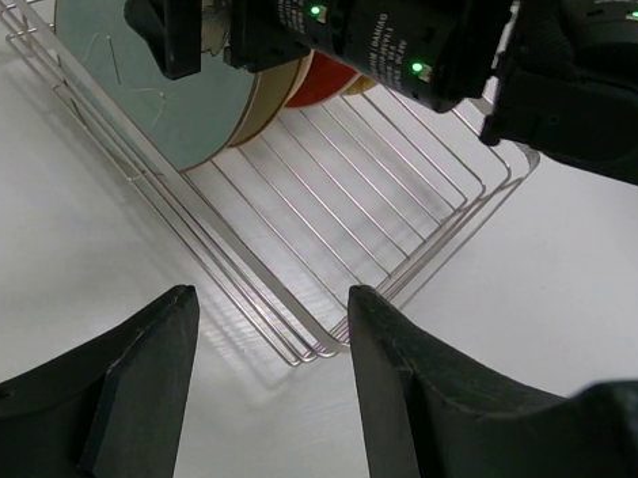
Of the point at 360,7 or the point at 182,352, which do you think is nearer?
the point at 182,352

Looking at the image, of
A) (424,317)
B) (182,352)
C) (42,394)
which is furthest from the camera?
(424,317)

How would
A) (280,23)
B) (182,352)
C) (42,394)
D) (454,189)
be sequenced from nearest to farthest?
(42,394) → (182,352) → (280,23) → (454,189)

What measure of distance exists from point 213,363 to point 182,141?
0.164m

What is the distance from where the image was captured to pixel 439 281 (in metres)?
0.517

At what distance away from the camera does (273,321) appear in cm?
42.8

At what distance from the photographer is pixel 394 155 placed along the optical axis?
1.906 feet

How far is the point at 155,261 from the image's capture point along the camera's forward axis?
409 millimetres

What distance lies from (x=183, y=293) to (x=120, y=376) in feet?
0.171

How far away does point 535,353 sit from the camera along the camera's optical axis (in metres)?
0.520

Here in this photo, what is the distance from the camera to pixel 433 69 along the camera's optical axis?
0.706ft

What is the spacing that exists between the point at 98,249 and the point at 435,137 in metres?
0.397

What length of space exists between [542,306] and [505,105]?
0.401 meters

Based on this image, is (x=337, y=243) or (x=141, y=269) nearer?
(x=141, y=269)

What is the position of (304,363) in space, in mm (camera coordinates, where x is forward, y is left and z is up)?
(421, 12, -98)

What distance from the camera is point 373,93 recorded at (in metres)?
0.621

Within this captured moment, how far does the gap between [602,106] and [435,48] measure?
2.56 inches

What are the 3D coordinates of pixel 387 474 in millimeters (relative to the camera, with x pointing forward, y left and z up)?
(100, -13, -44)

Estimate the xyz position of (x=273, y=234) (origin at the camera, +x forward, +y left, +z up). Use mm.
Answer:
(468, 40, 4)

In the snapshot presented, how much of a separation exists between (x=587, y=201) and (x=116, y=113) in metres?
0.578

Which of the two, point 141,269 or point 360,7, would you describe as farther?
point 141,269

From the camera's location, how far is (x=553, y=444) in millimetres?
44

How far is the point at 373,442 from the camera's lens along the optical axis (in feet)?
0.375
